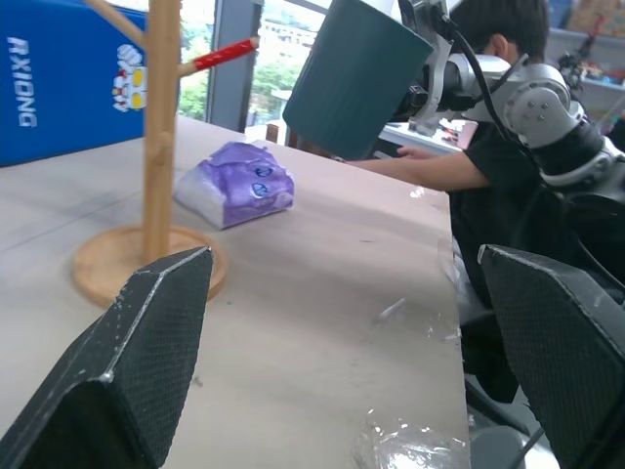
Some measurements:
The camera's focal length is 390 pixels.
Report the depth value at the purple packet.
The camera is 41.9 cm from the purple packet.
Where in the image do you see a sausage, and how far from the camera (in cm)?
I can't find the sausage in this picture.
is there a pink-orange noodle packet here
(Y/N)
N
